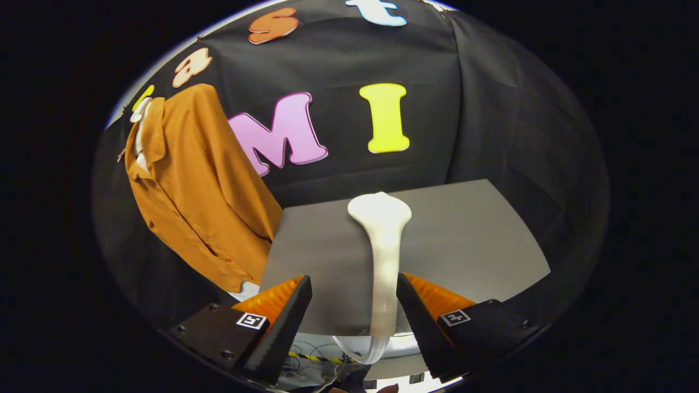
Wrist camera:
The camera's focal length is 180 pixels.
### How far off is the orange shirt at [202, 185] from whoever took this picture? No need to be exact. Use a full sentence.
The camera sees the orange shirt at [202, 185] at a depth of 21 cm.

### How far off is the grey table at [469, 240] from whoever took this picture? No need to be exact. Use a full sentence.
The camera sees the grey table at [469, 240] at a depth of 25 cm.

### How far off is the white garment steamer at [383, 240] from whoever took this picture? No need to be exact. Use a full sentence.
The camera sees the white garment steamer at [383, 240] at a depth of 26 cm.

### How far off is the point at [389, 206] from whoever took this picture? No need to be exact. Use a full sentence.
The camera sees the point at [389, 206] at a depth of 32 cm.

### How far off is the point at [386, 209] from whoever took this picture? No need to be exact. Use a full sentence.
The camera sees the point at [386, 209] at a depth of 31 cm.

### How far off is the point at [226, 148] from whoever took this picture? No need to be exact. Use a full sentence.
The camera sees the point at [226, 148] at a depth of 21 cm.

